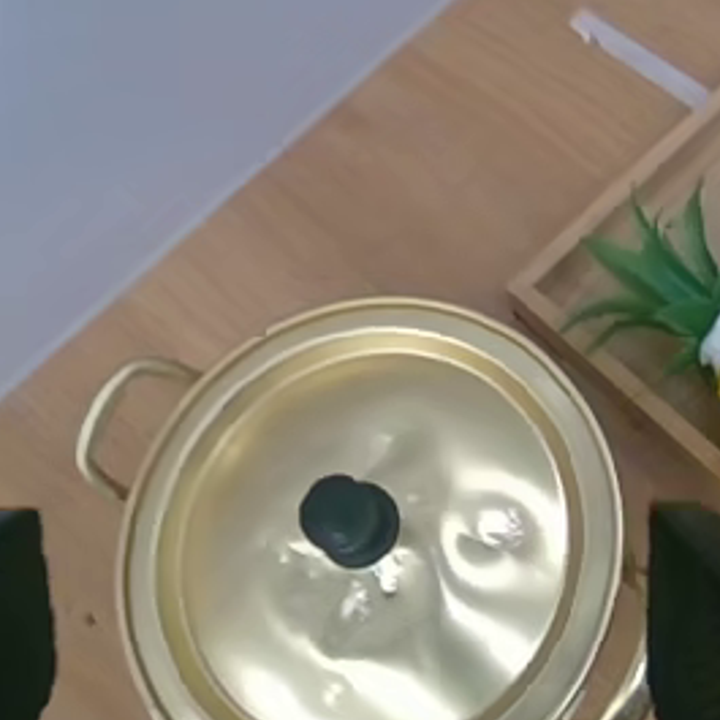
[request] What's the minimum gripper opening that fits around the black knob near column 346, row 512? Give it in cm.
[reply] 3
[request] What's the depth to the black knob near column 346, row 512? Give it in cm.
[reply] 32
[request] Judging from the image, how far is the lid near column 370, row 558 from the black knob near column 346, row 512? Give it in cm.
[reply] 2
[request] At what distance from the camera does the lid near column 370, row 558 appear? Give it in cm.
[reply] 33
